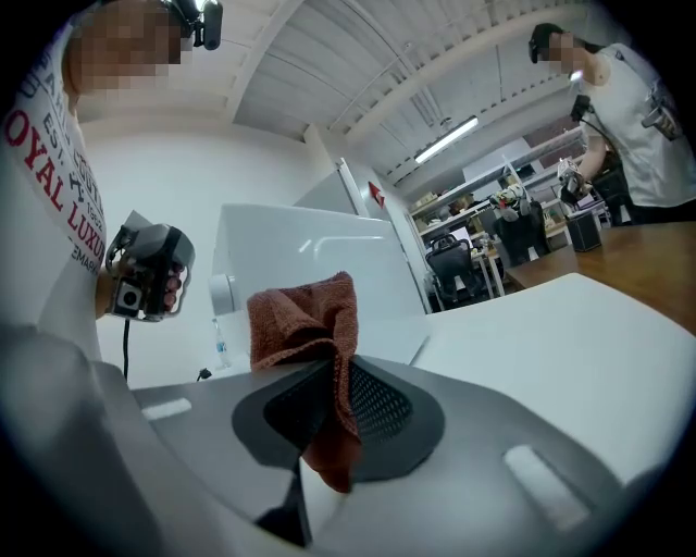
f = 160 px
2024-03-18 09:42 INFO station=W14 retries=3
Operator: For this image, determine the depth of the spot at pixel (350,391). Give it in m.
Robot: 0.09
Operator: Which sits in front relative to the camera, the spot at pixel (348,186) or the spot at pixel (368,174)?
Robot: spot at pixel (348,186)
Operator: What's the depth to the spot at pixel (378,124)? Give it in m.
Robot: 1.70
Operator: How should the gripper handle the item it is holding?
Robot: Keep a firm hold on a bunched part of the fabric and lift it slowly so it doesn't slip or snag.
Operator: In this picture, how far from the camera is the point at (317,272)? Give it in m.
Robot: 0.16
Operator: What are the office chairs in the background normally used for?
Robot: They are used for sitting on while working at a desk.
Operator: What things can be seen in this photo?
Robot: A brown cloth held in a gripper, two people, white and wooden tabletops, office chairs, cluttered shelves and a ceiling light are in view.
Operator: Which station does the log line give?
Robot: Station W14
